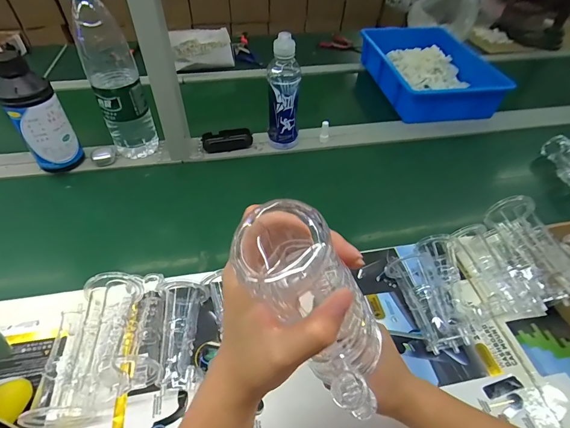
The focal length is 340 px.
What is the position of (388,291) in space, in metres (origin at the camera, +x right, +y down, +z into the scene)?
(0.162, 0.121, 0.536)

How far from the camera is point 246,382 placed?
0.208 meters

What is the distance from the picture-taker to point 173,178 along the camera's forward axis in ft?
2.799

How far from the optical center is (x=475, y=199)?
36.49 inches

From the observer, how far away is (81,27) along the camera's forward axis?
0.565m

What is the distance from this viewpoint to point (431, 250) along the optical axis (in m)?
0.525

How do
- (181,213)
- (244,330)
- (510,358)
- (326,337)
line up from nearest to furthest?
(326,337), (244,330), (510,358), (181,213)

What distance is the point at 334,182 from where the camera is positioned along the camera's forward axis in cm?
102.1

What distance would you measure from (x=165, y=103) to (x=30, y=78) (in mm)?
232

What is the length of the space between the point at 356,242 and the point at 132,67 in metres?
0.833

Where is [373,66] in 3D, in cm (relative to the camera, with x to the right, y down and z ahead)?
(26.8, -44.9, 104.0)

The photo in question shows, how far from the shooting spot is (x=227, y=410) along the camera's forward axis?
8.64 inches

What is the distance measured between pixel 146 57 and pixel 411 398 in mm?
623

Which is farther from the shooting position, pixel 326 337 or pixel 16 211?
pixel 16 211

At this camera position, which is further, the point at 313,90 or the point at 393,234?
the point at 313,90

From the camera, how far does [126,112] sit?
66.7 cm

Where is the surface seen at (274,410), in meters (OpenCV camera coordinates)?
(-0.013, 0.234, 0.408)

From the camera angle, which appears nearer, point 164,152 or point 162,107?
point 162,107

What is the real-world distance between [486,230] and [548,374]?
204 millimetres

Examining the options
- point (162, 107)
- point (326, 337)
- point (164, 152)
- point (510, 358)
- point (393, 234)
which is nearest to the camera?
point (326, 337)

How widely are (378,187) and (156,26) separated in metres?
0.683

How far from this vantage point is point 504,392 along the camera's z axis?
424mm

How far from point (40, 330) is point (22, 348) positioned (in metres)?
0.027
